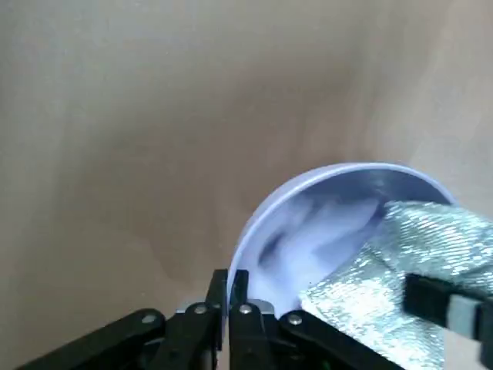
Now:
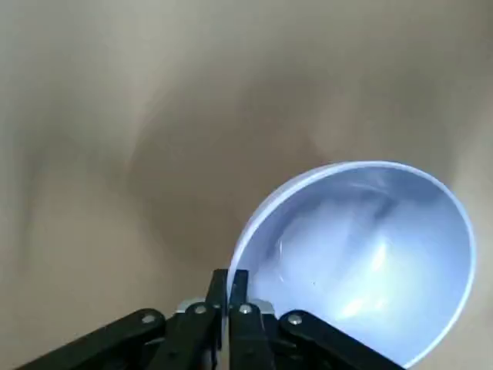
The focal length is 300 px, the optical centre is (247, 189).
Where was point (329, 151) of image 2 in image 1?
[302, 89]
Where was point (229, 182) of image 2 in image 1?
[184, 118]
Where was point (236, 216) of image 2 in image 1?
[193, 160]
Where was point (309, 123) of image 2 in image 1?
[280, 54]
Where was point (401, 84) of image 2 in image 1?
[388, 15]
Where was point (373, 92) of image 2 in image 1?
[356, 21]
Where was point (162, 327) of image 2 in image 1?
on the gripper
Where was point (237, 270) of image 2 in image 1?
on the gripper
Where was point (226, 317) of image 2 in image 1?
on the gripper
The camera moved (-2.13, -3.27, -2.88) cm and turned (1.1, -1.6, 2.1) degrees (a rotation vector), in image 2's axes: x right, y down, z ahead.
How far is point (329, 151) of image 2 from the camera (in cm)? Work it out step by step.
In image 1: (302, 89)
Lens distortion: small
With the camera's turn undone = (302, 89) rotated by (-1.1, 1.6, -2.1) degrees = (307, 93)
Disparity in y = 93 − 151 = -58 px
Pixels from centre = 93 − 189 = -96 px
Depth = (focal length × move down − pixels from centre × move ahead) / disparity = (300 × (-3.27) − (-96) × (-2.88)) / (-58) = (-981 − 276.48) / (-58) = -1257.48 / (-58) = 21.7 cm
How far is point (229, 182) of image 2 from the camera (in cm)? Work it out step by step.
In image 1: (184, 118)
Lens distortion: small
With the camera's turn undone = (184, 118) rotated by (-1.1, 1.6, -2.1) degrees = (191, 127)
Disparity in y = 127 − 182 = -55 px
Pixels from centre = 127 − 189 = -62 px
Depth = (focal length × move down − pixels from centre × move ahead) / disparity = (300 × (-3.27) − (-62) × (-2.88)) / (-55) = (-981 − 178.56) / (-55) = -1159.56 / (-55) = 21.1 cm
